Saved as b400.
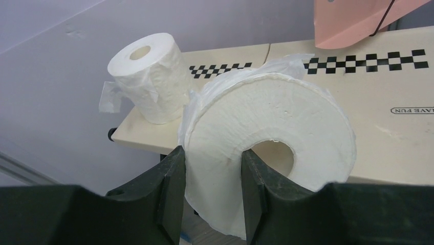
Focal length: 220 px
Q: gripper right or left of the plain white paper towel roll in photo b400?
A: Right
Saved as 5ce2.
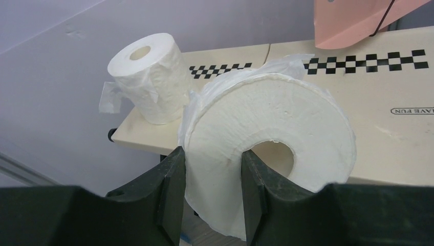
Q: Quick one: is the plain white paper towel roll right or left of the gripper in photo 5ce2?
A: Left
